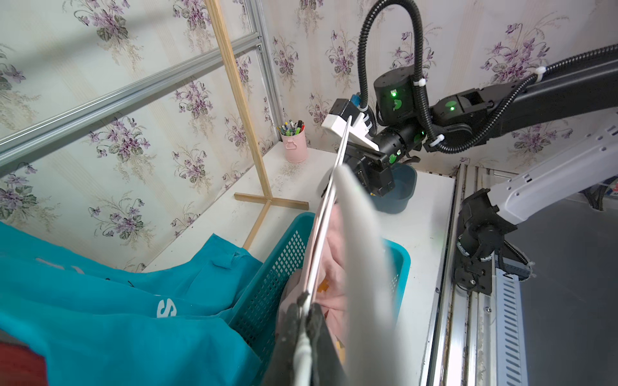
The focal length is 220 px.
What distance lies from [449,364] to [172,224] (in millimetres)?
777

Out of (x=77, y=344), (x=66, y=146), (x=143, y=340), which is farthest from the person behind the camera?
(x=66, y=146)

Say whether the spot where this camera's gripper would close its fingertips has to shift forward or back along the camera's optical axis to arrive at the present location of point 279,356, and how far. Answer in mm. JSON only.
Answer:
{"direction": "back", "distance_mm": 30}

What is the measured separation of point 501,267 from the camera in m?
0.473

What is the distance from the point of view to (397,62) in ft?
2.135

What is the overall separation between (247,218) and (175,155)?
28.4cm

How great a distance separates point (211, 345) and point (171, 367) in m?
0.040

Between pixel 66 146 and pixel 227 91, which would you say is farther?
pixel 227 91

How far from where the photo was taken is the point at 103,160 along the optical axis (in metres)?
0.524

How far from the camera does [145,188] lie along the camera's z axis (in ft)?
2.014

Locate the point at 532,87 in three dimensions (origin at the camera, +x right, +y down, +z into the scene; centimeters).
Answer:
(29.4, -12.6, 28.0)

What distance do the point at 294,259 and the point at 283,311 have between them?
13.0 cm

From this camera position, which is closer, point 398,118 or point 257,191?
point 398,118

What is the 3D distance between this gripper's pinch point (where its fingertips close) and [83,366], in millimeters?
114

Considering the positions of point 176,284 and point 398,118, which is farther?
point 176,284

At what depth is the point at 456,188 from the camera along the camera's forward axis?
2.216ft

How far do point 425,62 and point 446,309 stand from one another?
0.598 meters

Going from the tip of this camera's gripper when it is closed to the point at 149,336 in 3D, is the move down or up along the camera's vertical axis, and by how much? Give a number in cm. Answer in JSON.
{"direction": "down", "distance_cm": 4.6}

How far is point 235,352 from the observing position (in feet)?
0.660

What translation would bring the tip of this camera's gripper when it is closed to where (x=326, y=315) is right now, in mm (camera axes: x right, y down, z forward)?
(30, 115, 211)

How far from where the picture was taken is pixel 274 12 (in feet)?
2.428

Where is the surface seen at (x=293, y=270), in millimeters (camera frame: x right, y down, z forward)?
(-30, 183, 527)

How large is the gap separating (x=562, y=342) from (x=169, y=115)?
99.3 cm

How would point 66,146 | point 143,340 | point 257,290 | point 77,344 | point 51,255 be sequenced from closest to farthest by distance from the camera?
point 77,344 → point 143,340 → point 51,255 → point 257,290 → point 66,146

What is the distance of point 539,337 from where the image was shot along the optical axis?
0.392 metres

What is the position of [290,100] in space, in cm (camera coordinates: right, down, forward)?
(-6.2, -36.0, 92.7)

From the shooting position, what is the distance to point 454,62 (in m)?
0.585
